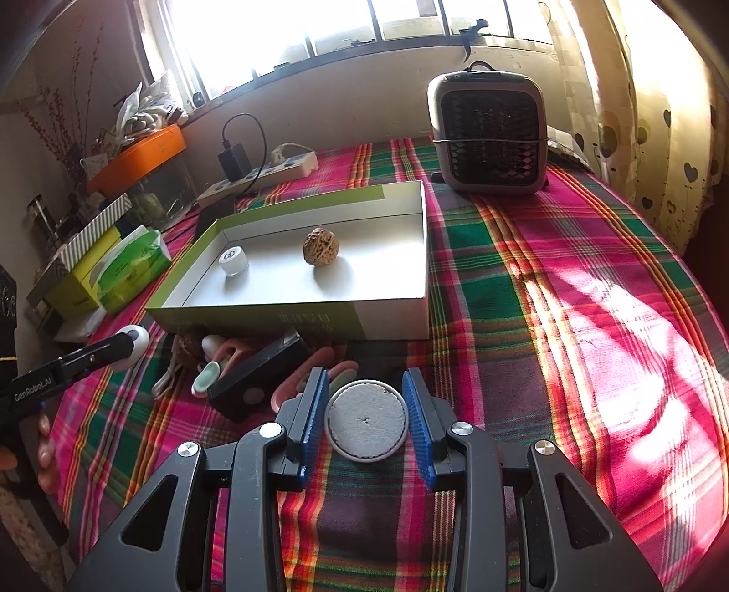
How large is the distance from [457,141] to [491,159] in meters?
0.04

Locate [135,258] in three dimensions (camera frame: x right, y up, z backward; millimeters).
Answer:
(-324, 67, -299)

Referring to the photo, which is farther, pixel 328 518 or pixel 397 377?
pixel 397 377

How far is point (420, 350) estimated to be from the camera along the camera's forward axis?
15.6cm

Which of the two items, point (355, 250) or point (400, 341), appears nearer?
point (400, 341)

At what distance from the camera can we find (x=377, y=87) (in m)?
0.43

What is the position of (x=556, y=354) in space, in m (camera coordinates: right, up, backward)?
(0.110, -0.028, -0.131)

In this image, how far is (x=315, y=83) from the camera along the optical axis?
1.431 feet

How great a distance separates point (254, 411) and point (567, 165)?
1.559 feet

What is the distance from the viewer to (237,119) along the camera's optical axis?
0.49m

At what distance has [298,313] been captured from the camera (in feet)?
0.52

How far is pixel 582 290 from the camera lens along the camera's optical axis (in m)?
0.15

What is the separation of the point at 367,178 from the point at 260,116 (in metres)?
0.36

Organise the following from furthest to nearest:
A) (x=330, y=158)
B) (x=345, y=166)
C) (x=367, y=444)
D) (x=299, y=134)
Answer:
(x=299, y=134), (x=330, y=158), (x=345, y=166), (x=367, y=444)

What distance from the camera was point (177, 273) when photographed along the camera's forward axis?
240 millimetres

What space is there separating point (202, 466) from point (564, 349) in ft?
0.58

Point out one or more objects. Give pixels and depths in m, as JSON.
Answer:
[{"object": "round grey-topped disc", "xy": [365, 421], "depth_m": 0.101}, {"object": "open box", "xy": [391, 318], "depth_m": 0.151}]

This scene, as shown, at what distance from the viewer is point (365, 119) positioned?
0.49 meters
